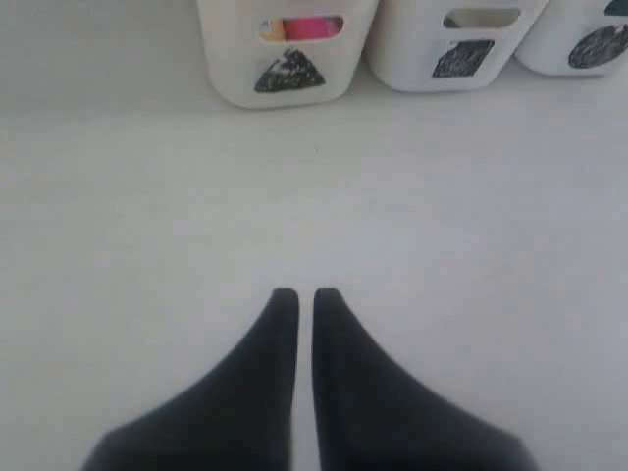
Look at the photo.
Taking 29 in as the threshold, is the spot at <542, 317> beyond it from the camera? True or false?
False
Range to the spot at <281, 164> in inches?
18.7 in
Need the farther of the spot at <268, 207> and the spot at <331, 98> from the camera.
The spot at <331, 98>
